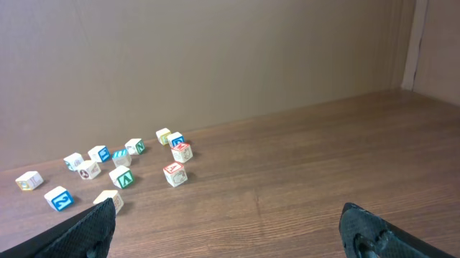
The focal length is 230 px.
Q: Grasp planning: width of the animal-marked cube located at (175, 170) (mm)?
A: 37 mm.
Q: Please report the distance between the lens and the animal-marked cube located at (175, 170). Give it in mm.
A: 422 mm.
